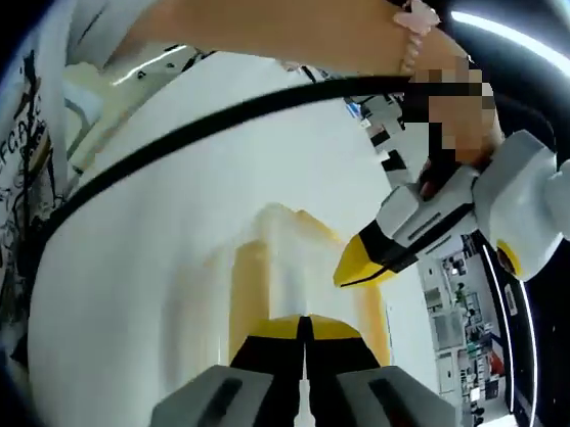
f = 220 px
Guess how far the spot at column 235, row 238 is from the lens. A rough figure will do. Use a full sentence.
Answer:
The distance between the lens and the spot at column 235, row 238 is 0.22 m.
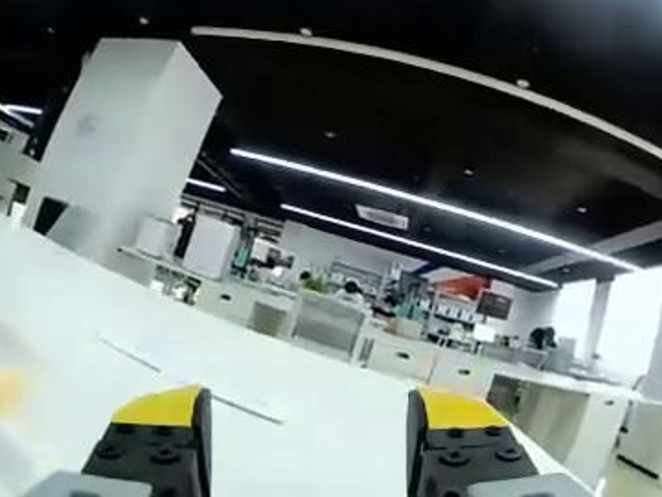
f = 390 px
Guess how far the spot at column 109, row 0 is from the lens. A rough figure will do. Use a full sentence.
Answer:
The distance between the lens and the spot at column 109, row 0 is 2.50 m.
